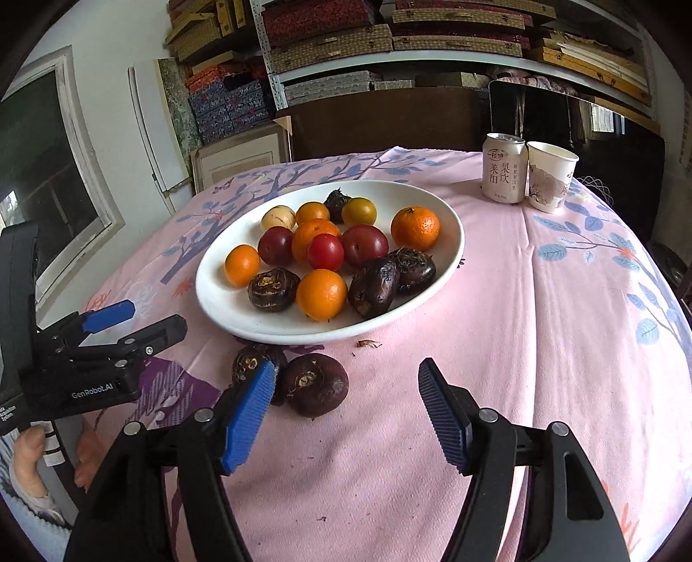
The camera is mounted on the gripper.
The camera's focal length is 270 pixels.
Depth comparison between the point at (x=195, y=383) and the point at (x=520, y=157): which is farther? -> point at (x=520, y=157)
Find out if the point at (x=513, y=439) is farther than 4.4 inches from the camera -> No.
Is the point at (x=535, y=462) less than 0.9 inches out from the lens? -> No.
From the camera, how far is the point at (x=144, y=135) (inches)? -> 35.0
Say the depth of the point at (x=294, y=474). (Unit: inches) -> 5.0
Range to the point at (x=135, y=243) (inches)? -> 39.9
